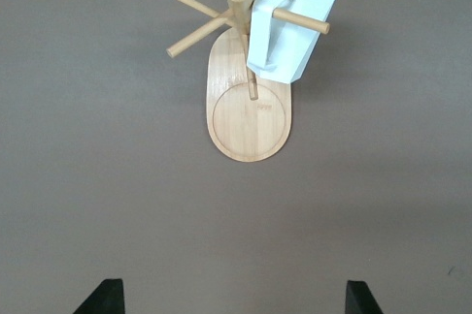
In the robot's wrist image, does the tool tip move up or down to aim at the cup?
Direction: up.

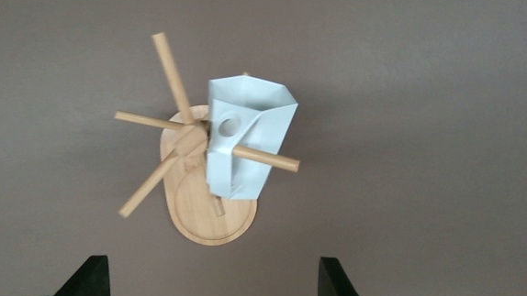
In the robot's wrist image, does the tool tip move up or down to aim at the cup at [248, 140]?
Direction: up.

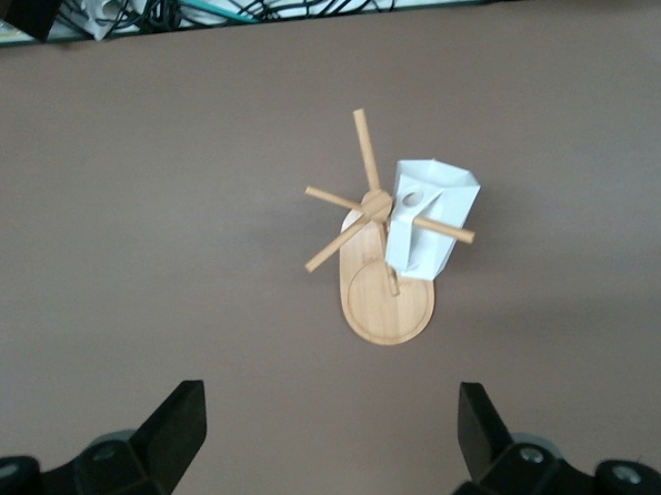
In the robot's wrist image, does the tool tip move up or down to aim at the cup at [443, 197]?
Direction: up.

